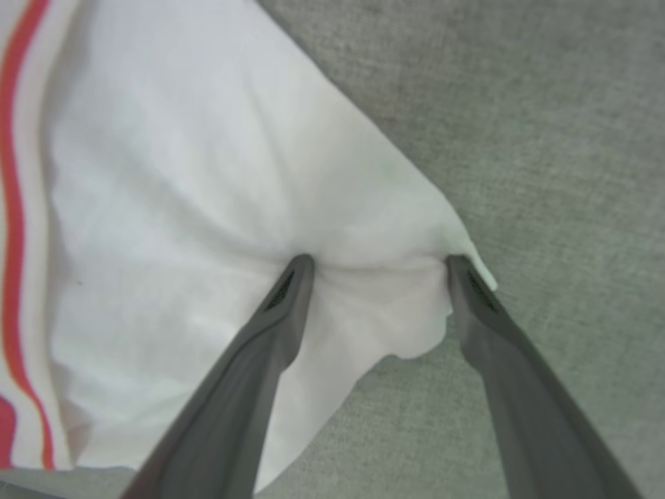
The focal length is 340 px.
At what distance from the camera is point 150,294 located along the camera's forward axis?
0.13m

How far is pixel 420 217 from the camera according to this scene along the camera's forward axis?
0.10m

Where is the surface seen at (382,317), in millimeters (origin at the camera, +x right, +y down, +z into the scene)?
(17, 23, 116)

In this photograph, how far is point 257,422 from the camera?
0.235 ft

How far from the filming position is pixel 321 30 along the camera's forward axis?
0.10 metres

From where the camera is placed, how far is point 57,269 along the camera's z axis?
125mm

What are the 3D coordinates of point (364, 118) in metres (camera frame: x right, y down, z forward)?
(0.010, -0.039, 0.099)

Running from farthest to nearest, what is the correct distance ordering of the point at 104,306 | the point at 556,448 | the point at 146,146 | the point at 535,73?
the point at 104,306, the point at 146,146, the point at 535,73, the point at 556,448

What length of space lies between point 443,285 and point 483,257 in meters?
0.02

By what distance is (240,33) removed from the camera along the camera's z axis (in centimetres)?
9.6

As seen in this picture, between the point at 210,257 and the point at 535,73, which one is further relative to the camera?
the point at 210,257

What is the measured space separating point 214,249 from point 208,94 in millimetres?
48

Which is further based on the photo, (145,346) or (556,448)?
(145,346)

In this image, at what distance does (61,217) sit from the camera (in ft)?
0.39

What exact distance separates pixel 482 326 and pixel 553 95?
0.224 ft

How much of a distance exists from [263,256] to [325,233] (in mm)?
24

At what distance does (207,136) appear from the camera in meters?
0.11

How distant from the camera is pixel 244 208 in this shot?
11.0 cm

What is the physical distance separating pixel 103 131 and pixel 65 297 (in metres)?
0.06

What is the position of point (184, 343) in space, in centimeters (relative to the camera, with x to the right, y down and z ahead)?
(-5.3, 3.4, 12.8)

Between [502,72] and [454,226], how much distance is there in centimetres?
4.6

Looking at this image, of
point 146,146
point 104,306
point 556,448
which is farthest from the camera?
point 104,306

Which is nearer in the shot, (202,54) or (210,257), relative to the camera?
(202,54)
